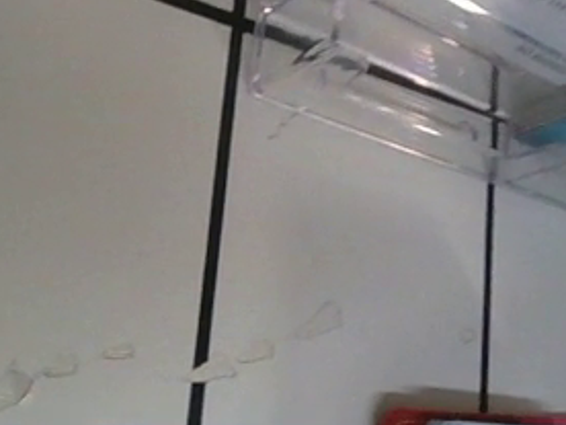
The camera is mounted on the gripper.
[INFO] farther item, the spot at pixel [448, 378] vs the spot at pixel [230, 245]: The spot at pixel [448, 378]
[INFO] range the spot at pixel [448, 378] to the spot at pixel [400, 83]: 0.086 meters
[INFO] true distance the spot at pixel [230, 245] to the spot at pixel [523, 132]: 0.115 meters
[INFO] depth at the spot at pixel [505, 228]: 0.258 meters
[INFO] the spot at pixel [400, 83] observed depth: 0.233 meters
[INFO] spatial distance the spot at pixel [415, 313] to the spot at pixel [505, 228]: 0.049 meters
